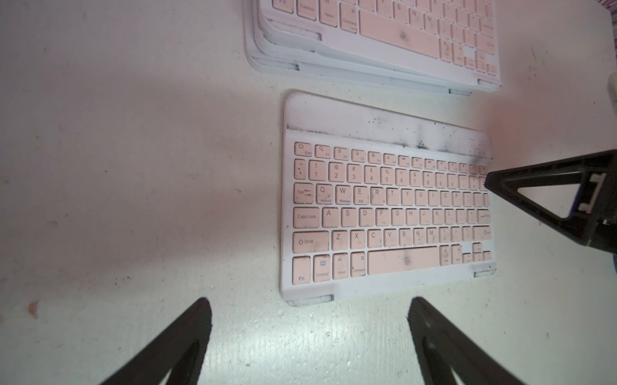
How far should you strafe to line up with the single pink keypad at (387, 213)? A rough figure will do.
right: 7 centimetres
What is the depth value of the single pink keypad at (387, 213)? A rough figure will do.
approximately 20 centimetres
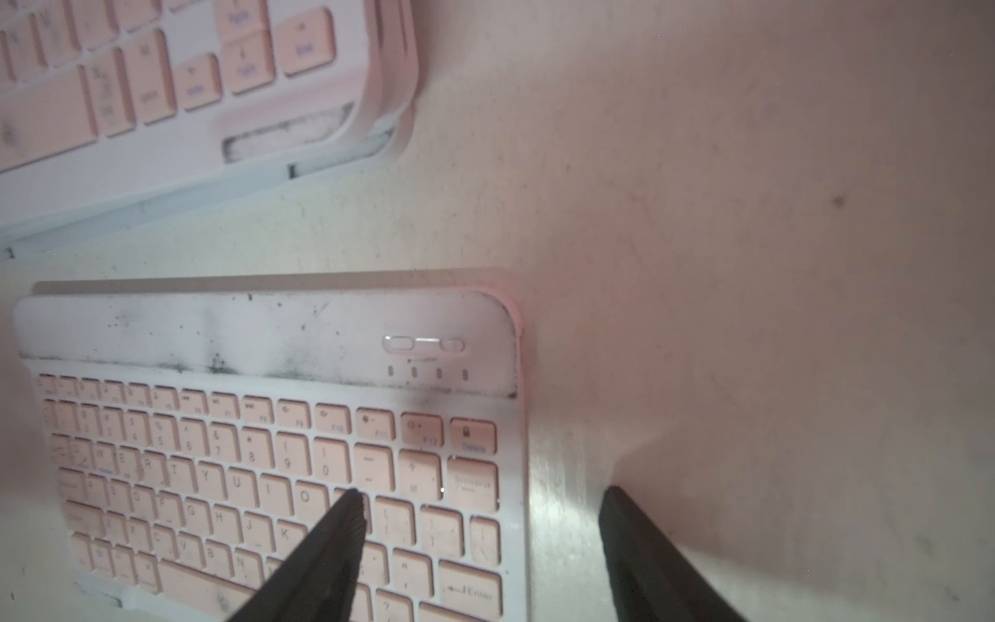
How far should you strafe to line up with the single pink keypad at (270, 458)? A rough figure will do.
left: 8 centimetres
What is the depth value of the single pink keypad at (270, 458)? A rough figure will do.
approximately 13 centimetres
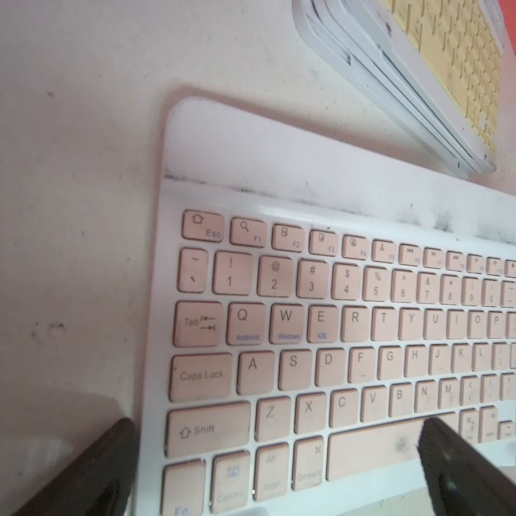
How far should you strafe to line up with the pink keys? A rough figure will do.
right: 4 centimetres
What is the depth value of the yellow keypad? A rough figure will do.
approximately 20 centimetres
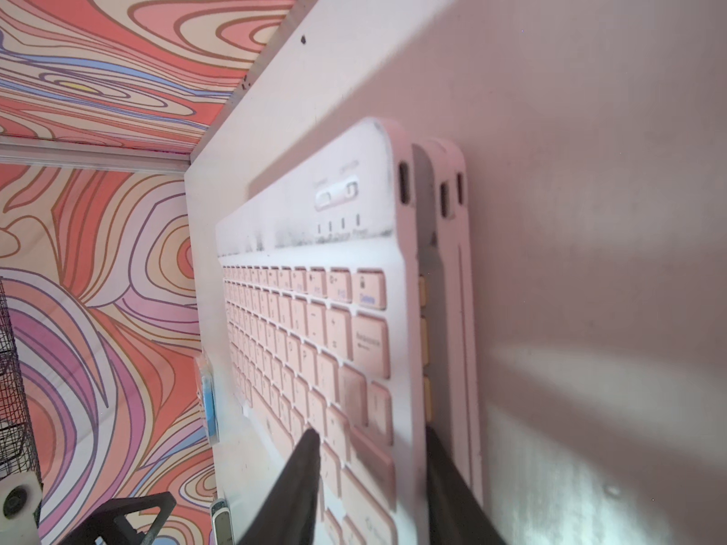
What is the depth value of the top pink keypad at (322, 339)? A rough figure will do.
approximately 11 centimetres
